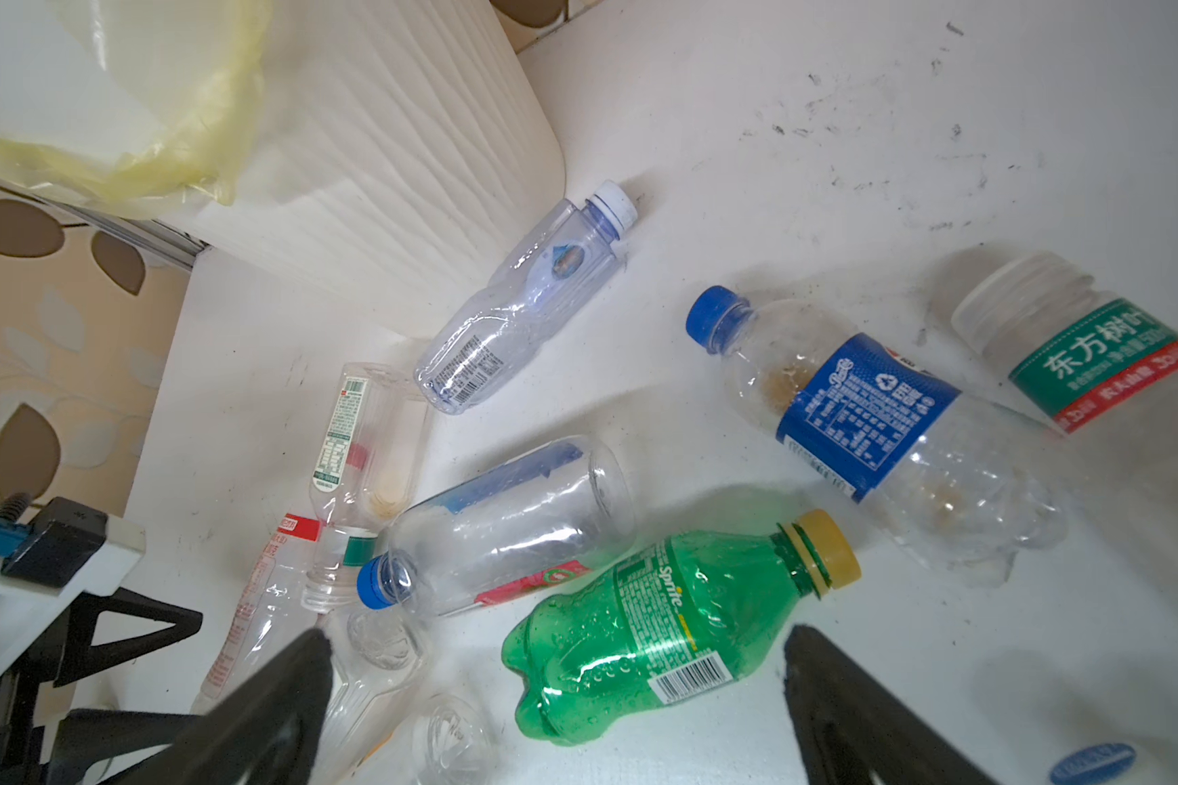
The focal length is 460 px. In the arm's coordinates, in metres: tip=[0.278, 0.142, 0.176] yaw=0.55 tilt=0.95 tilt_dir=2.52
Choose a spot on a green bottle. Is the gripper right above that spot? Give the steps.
Green bottle: pixel (667, 630)
Where the gripper would land: (686, 629)
Offset right in the image ≈ -0.008 m
Offset up in the image ≈ -0.001 m
Image right, in the arm's axes = (cos(yaw), sin(yaw)) = (cos(0.55), sin(0.55)) = (0.853, 0.523)
Image up, in the arm's axes = (-sin(yaw), cos(yaw)) = (-0.523, 0.853)
Move = offset right * image right + offset up * image up = -0.008 * (0.853, 0.523) + (-0.001) * (-0.523, 0.853) = (-0.006, -0.005) m
Target = tip + move = (0.278, 0.142) + (-0.006, -0.005) = (0.272, 0.137) m
Length of the move = sqrt((-0.006)^2 + (-0.005)^2) = 0.008 m
Lined up (within 0.02 m)? 0.008 < 0.02, so yes
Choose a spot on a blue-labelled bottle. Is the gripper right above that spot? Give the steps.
Blue-labelled bottle: pixel (938, 458)
Where the gripper would land: (686, 629)
Offset right in the image ≈ 0.096 m
Offset up in the image ≈ 0.055 m
Image right, in the arm's axes = (cos(yaw), sin(yaw)) = (cos(0.55), sin(0.55)) = (0.853, 0.523)
Image up, in the arm's axes = (-sin(yaw), cos(yaw)) = (-0.523, 0.853)
Move = offset right * image right + offset up * image up = 0.096 * (0.853, 0.523) + 0.055 * (-0.523, 0.853) = (0.053, 0.097) m
Target = tip + move = (0.278, 0.142) + (0.053, 0.097) = (0.331, 0.239) m
Length of the move = sqrt(0.053^2 + 0.097^2) = 0.111 m
Lined up (within 0.02 m)? 0.111 >= 0.02, so no
